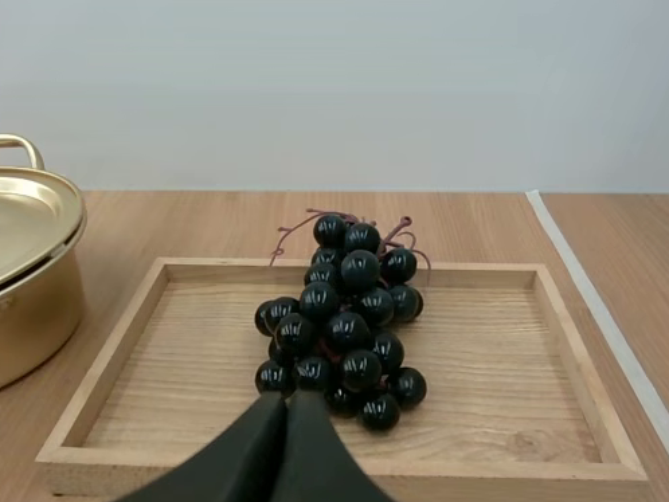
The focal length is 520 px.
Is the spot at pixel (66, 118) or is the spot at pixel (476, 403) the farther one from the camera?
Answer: spot at pixel (66, 118)
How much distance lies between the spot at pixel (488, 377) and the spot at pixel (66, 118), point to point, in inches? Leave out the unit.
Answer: 16.0
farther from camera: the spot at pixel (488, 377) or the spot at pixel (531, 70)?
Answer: spot at pixel (531, 70)
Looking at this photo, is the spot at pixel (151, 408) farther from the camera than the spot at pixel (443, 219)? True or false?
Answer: False.
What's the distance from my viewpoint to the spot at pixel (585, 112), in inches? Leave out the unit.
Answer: 16.9
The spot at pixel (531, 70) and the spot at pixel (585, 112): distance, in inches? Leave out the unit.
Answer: 2.4
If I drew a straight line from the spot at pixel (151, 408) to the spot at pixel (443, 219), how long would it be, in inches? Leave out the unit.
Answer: 10.8
